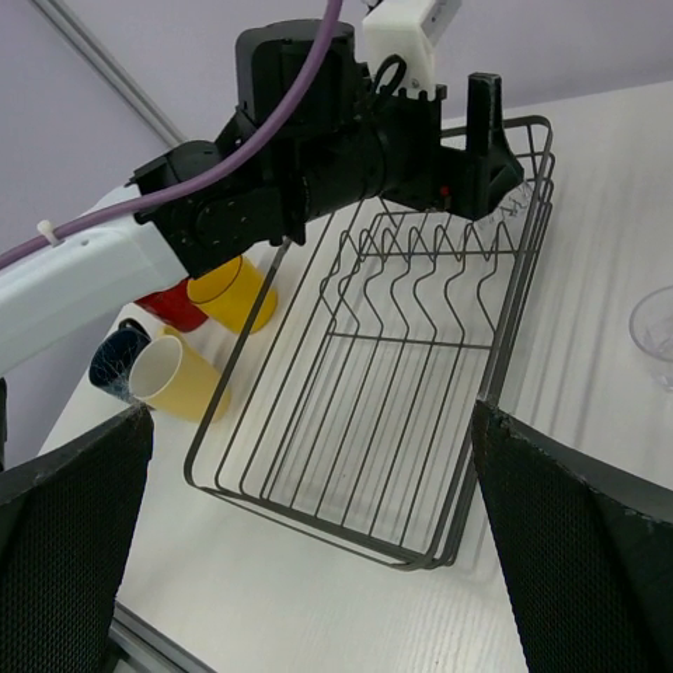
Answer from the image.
[request] So how far away from us is the rack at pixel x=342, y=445 in this picture?
[reply] 54.8 centimetres
[request] how far left-right is the rack relative to the hand
[reply] right 2.9 centimetres
